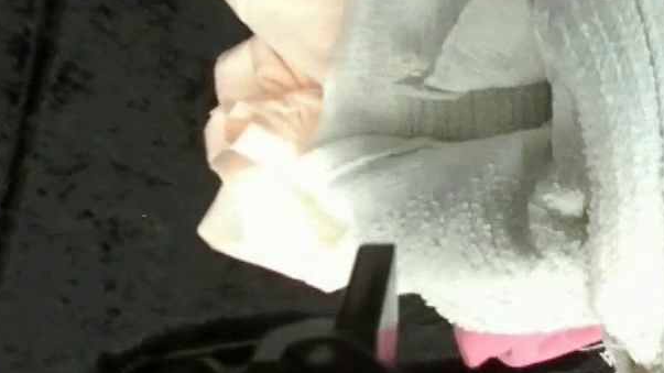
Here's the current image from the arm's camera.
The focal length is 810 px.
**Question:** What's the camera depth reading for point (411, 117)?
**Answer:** 27.3 centimetres

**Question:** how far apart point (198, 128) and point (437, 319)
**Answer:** 18.1 centimetres

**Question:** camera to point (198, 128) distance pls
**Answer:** 43.5 centimetres

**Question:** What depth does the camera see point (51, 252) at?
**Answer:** 47.2 centimetres

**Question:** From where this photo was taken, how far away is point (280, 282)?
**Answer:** 47.7 centimetres

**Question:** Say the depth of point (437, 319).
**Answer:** 48.9 centimetres

